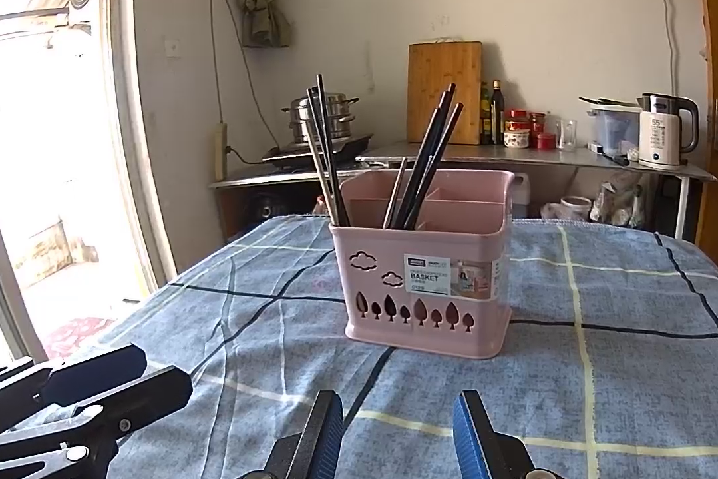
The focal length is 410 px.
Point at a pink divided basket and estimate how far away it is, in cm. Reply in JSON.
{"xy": [432, 288], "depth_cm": 32.7}
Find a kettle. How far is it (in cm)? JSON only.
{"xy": [661, 146], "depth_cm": 98.4}
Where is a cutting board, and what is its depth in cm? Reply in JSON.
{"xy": [436, 65], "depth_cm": 144.9}
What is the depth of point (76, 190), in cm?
253.1
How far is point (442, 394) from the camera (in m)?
0.30
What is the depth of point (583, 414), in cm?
25.8
